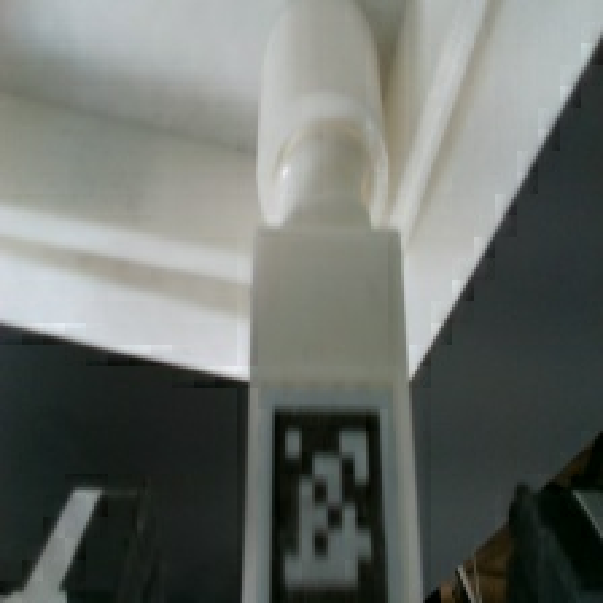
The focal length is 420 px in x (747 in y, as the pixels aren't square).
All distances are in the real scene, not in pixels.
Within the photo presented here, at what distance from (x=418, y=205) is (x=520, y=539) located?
5.1 centimetres

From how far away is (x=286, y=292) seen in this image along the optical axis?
0.083 meters

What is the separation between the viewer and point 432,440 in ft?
0.754

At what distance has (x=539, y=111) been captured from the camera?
0.098m

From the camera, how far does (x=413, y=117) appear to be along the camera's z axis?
0.106 metres

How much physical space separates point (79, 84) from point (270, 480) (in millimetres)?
91

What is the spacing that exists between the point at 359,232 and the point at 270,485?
33 mm

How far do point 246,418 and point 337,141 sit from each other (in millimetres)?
137

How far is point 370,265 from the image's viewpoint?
8.4 centimetres

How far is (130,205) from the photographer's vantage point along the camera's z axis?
0.114 m

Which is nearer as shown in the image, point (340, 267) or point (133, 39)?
point (340, 267)

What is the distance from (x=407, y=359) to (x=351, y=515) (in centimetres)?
2.0

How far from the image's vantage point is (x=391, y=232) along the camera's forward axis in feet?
0.280

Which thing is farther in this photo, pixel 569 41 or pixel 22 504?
pixel 22 504

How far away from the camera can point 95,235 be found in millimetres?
112

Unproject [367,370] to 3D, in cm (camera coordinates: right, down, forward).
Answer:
(1.2, 0.8, 7.9)

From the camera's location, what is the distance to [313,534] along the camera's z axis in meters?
0.073

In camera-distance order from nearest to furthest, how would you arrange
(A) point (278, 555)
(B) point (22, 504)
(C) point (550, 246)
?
(A) point (278, 555)
(C) point (550, 246)
(B) point (22, 504)

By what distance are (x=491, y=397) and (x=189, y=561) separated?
0.214 m

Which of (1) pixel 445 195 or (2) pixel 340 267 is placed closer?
(2) pixel 340 267

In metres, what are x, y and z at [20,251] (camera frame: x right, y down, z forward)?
(-0.077, -0.007, 0.115)

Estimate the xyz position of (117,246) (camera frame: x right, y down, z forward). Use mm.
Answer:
(-50, -8, 113)

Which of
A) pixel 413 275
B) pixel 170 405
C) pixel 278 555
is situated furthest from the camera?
pixel 170 405
